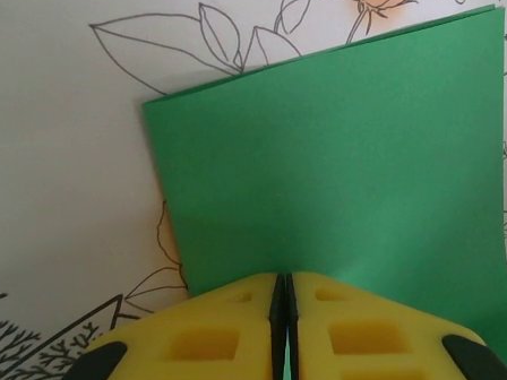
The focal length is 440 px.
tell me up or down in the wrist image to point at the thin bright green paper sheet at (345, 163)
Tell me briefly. It's up.
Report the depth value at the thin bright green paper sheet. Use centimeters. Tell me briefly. I'd say 9.5 centimetres.
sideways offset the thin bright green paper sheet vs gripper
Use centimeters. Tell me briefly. I'd say 1.3 centimetres to the right.
